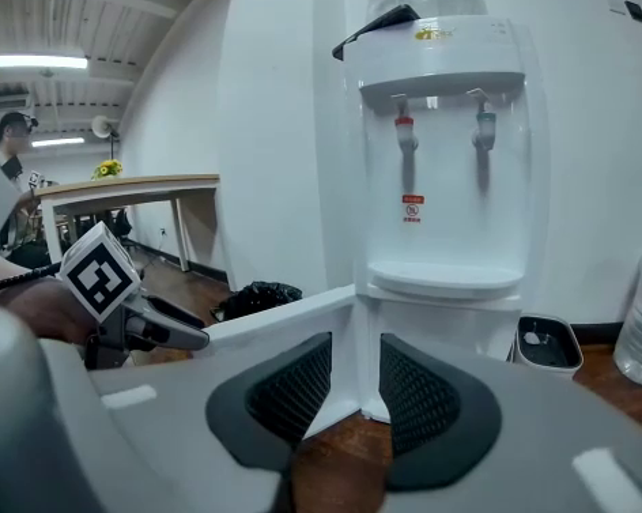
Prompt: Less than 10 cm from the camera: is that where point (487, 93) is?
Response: no

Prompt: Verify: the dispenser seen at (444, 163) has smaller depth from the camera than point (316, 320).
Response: yes

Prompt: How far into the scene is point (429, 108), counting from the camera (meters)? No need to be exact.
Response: 0.22 m

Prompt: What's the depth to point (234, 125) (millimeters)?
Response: 682 mm

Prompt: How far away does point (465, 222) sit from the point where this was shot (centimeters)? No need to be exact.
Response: 25 cm

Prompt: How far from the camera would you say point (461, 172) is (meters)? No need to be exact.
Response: 0.23 m

